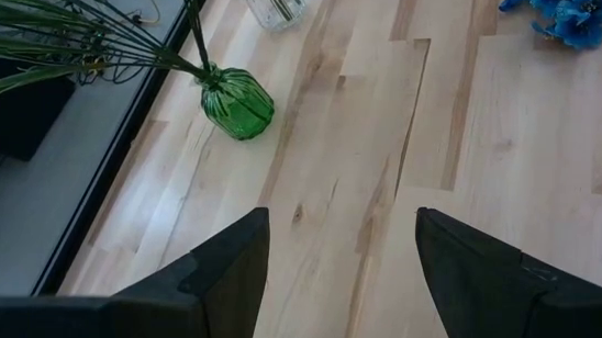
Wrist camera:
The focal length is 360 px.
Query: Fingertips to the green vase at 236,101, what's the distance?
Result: 27.8 cm.
